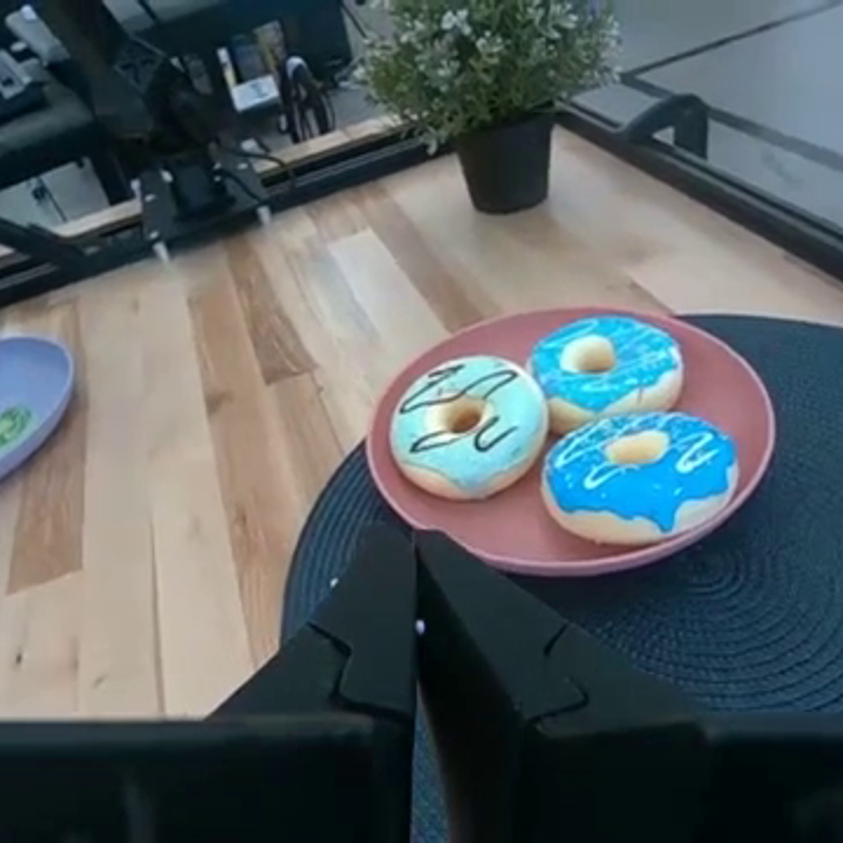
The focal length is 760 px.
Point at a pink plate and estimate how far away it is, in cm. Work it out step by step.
Pixel: (504, 525)
Edges: (366, 441), (773, 441)
Span in pixels = 773 - 366 = 407 px
True span ≈ 18.9 cm
Depth = focal length · true span / span in pixels = 760 · 18.9 / 407 = 35.3 cm
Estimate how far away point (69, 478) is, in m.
0.49
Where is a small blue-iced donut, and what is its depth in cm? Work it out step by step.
Pixel: (607, 361)
Edges: (540, 384), (679, 351)
Span in pixels = √((679 - 540)² + (384 - 351)²) = 143 px
True span ≈ 7.2 cm
Depth = focal length · true span / span in pixels = 760 · 7.2 / 143 = 38.3 cm
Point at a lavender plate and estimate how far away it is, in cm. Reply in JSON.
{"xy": [10, 373], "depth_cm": 60.1}
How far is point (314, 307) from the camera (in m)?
0.59
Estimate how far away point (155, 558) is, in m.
0.42
